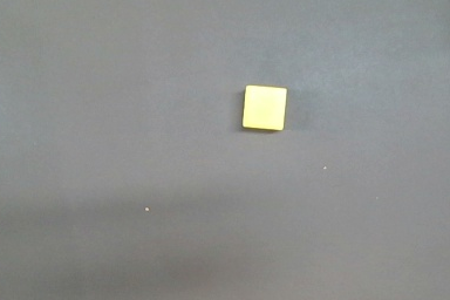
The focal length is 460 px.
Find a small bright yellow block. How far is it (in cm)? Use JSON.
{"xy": [264, 113], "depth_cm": 54.4}
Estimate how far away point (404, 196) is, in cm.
61.1
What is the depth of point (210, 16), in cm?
57.0
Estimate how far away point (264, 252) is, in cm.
63.0
